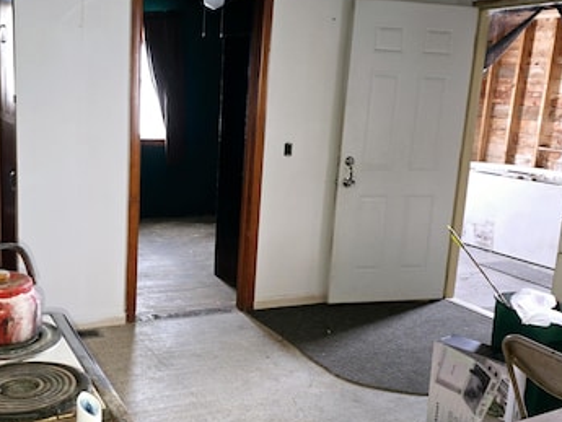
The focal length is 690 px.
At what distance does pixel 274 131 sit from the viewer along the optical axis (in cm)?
438

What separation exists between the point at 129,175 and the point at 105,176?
14cm

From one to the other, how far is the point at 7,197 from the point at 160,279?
1.42 m

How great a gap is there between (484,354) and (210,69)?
5.19m

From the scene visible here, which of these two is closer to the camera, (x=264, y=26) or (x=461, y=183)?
(x=264, y=26)

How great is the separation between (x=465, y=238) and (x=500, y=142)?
3.72 feet

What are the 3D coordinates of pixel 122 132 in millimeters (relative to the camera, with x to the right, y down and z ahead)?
(-908, -448, 3884)

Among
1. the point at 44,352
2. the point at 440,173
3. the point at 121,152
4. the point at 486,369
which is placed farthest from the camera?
the point at 440,173

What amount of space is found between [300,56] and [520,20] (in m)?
3.29

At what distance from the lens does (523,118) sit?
7.22 m

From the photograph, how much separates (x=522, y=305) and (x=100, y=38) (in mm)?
2532

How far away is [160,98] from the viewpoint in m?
7.17

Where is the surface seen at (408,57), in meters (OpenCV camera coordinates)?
(0.81, -0.99, 4.58)

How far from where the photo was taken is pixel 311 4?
4356mm

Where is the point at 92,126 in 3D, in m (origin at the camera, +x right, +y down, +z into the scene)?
(-1.06, -0.48, 3.79)

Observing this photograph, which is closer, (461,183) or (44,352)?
(44,352)

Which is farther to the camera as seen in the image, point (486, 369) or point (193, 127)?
point (193, 127)

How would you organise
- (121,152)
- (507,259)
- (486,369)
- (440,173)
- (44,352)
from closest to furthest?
(44,352) → (486,369) → (121,152) → (440,173) → (507,259)

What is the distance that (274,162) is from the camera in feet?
14.5

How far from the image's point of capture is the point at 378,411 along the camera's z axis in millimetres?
3179

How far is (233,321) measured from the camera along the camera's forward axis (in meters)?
4.25

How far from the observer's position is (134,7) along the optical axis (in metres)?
3.81

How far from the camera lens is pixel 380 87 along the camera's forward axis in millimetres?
4540
